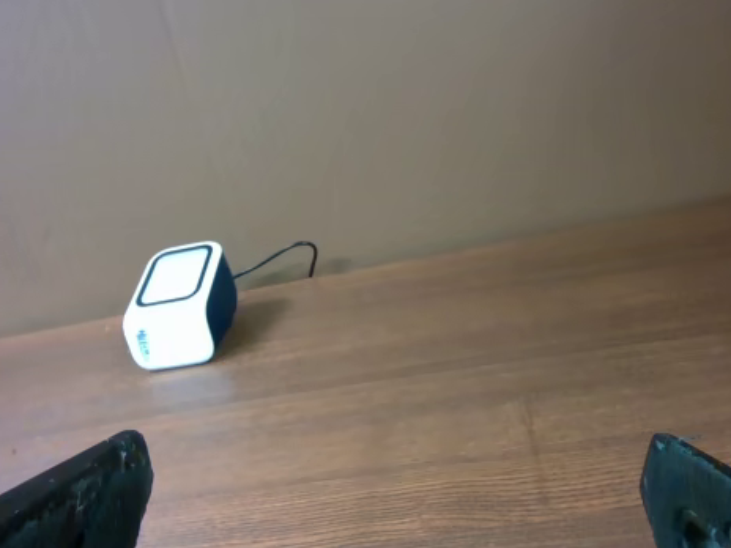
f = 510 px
The scanner at (x=180, y=307) is at a depth of fifty-one centimetres.
Relative to the camera, the spot at pixel (x=257, y=364) sits at a depth of fifty centimetres.
Seen from the camera, the spot at pixel (x=260, y=375) lies at a depth of forty-eight centimetres.
The spot at pixel (x=541, y=276) lies at roughly fifty-two centimetres from the camera.
Measured from the camera, the spot at pixel (x=626, y=148) is fifty-six centimetres away.
Of the two, the spot at pixel (x=40, y=355) and the spot at pixel (x=22, y=35), the farther is the spot at pixel (x=40, y=355).
